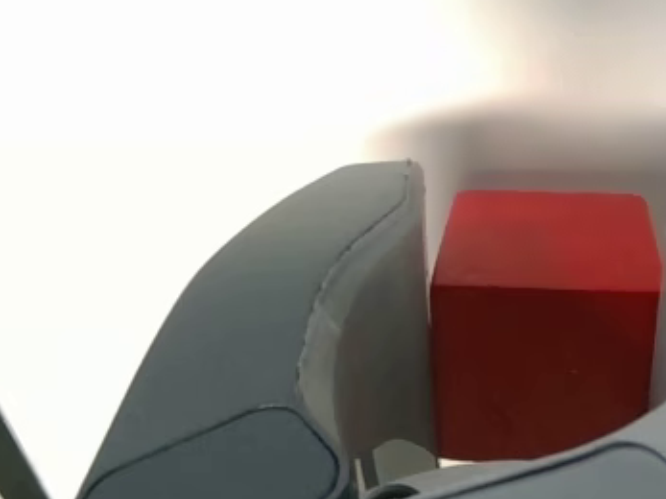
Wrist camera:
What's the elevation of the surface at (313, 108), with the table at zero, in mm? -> Its height is 0 mm.
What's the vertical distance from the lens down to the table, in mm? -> The camera is at 173 mm.
